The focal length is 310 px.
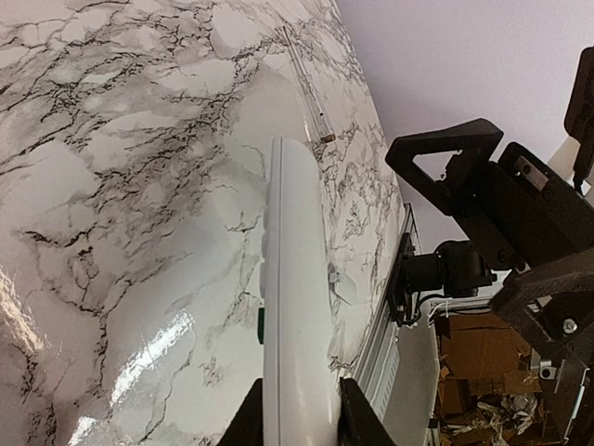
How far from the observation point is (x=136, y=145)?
132 mm

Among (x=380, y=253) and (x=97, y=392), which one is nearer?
(x=97, y=392)

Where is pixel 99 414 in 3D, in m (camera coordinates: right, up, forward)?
(-0.082, -0.075, 0.093)

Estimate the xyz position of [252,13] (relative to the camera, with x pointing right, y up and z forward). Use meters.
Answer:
(-0.045, 0.195, 0.235)

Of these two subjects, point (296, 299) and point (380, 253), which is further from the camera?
point (380, 253)

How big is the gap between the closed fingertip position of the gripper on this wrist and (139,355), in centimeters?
7.6

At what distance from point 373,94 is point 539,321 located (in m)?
0.568

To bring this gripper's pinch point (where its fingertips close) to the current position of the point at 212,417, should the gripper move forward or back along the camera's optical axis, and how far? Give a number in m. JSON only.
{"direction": "forward", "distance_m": 0.049}

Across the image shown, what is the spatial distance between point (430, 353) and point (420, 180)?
0.673m

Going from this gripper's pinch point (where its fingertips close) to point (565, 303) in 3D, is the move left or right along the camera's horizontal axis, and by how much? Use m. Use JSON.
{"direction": "right", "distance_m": 0.119}

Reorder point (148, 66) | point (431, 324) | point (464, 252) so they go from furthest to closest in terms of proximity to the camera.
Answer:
point (431, 324) → point (464, 252) → point (148, 66)

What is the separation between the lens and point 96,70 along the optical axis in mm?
112

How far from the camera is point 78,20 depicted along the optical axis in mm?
101

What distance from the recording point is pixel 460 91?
0.517m

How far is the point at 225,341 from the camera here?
0.163 meters

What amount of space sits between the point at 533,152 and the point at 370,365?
1.715ft

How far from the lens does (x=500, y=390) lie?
7.577ft

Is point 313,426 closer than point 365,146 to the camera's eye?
Yes

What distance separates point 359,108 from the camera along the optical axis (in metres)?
0.465

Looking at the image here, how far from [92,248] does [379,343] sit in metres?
0.351

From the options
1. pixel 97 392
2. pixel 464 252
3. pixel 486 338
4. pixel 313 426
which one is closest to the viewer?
pixel 313 426

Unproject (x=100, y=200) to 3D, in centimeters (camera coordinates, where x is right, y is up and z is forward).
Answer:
(-8.5, 1.2, 11.3)

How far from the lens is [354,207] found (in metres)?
0.364

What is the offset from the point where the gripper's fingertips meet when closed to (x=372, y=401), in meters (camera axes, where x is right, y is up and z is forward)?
(0.083, -0.154, 0.240)

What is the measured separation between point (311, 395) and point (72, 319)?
3.74 inches

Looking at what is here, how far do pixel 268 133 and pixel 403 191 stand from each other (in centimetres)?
50.0

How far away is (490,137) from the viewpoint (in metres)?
0.156
